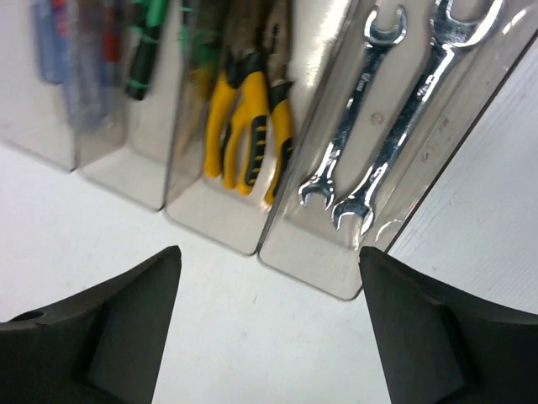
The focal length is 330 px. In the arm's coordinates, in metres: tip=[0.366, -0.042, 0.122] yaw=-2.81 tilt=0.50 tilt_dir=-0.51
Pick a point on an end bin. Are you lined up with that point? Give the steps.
End bin: pixel (328, 269)
Spot straight below the gripper: (325, 163)
Gap right in the picture ~ 0.009 m
Gap up in the picture ~ -0.103 m
Picture right, in the arm's axes = (cos(yaw), sin(yaw)) = (cos(-2.81), sin(-2.81)) = (-0.946, -0.326)
Picture up, in the arm's axes = (-sin(yaw), cos(yaw)) = (0.326, -0.946)
Move = gap right * picture right + gap up * picture up = 0.009 * (-0.946, -0.326) + (-0.103) * (0.326, -0.946) = (-0.042, 0.095) m
Goal = tip + move = (0.366, -0.042) + (-0.042, 0.095) = (0.324, 0.053) m
Length of the move = sqrt((-0.042)**2 + 0.095**2) = 0.104 m
Lined up (within 0.02 m)? 0.104 >= 0.02, so no
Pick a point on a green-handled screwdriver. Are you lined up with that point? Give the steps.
Green-handled screwdriver: pixel (147, 42)
Spot straight below the gripper: (325, 163)
Gap right in the picture ~ -0.130 m
Gap up in the picture ~ 0.085 m
Picture right, in the arm's axes = (cos(yaw), sin(yaw)) = (cos(-2.81), sin(-2.81)) = (-0.946, -0.326)
Picture up, in the arm's axes = (-sin(yaw), cos(yaw)) = (0.326, -0.946)
Move = gap right * picture right + gap up * picture up = -0.130 * (-0.946, -0.326) + 0.085 * (0.326, -0.946) = (0.151, -0.038) m
Goal = tip + move = (0.366, -0.042) + (0.151, -0.038) = (0.517, -0.080) m
Length of the move = sqrt(0.151**2 + (-0.038)**2) = 0.156 m
Lined up (within 0.02 m)? 0.156 >= 0.02, so no
